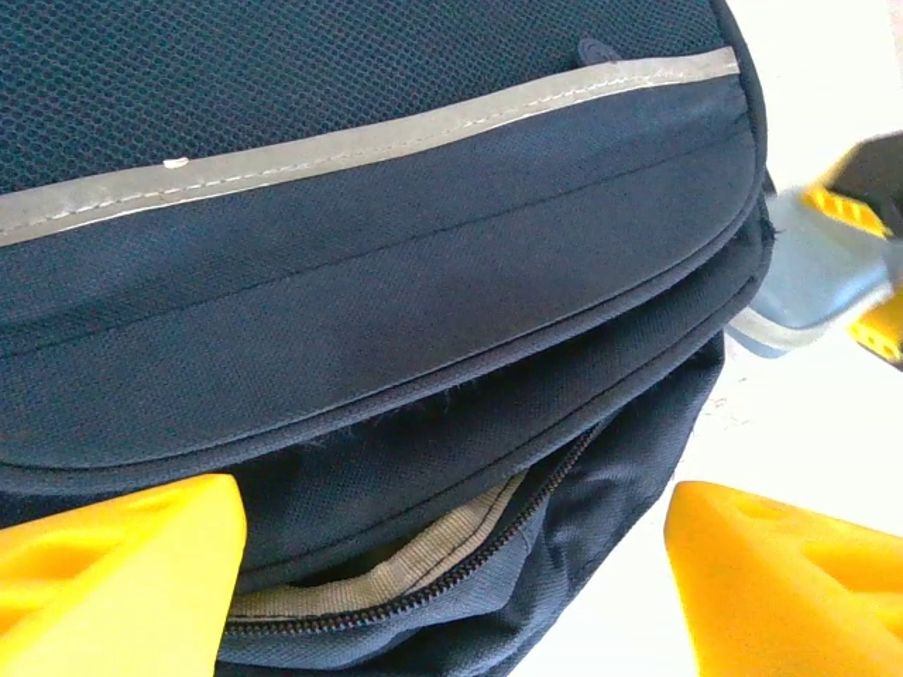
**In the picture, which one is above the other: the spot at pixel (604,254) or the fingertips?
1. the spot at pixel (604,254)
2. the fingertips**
1. the spot at pixel (604,254)

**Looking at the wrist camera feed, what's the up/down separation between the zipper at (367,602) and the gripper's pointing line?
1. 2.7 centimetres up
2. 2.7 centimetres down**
2. 2.7 centimetres down

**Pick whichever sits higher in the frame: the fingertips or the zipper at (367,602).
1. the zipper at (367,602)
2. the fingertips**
2. the fingertips

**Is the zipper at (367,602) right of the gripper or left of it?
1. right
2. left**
2. left

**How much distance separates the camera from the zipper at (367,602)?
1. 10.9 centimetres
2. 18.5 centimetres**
1. 10.9 centimetres

